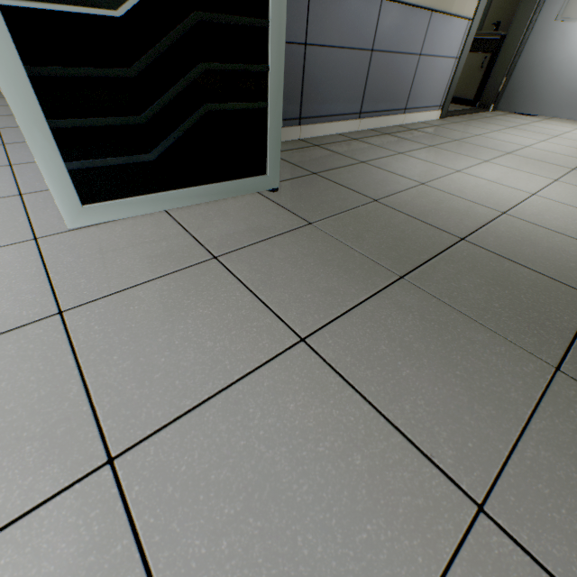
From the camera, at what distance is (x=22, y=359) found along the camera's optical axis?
72 cm

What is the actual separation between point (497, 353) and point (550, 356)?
16 cm

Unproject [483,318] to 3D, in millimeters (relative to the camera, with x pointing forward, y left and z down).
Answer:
(933, -631, 98)

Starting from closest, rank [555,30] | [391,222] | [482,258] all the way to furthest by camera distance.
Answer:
1. [482,258]
2. [391,222]
3. [555,30]

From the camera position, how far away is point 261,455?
1.91 feet

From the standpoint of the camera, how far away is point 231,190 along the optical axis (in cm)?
148

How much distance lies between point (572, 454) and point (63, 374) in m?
1.16

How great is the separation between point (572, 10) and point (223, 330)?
691cm

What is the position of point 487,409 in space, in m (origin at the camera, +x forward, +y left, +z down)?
(0.69, -0.48, 0.29)

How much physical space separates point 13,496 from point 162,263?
710mm

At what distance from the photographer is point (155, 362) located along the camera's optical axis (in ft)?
2.40

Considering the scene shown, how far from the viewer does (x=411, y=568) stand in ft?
1.54

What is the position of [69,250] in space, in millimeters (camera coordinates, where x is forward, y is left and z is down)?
(1079, 818, -143)

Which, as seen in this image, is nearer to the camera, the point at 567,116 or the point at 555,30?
the point at 555,30

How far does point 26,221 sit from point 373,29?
297cm

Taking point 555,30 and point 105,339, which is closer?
point 105,339

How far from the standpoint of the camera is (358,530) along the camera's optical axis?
1.64ft

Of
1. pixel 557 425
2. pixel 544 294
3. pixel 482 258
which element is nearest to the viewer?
pixel 557 425

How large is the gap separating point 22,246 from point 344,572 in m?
1.39

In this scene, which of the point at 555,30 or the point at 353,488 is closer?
the point at 353,488

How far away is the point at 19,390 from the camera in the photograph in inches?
25.8

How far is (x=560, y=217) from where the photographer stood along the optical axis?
1.59 meters

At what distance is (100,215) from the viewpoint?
3.95 feet
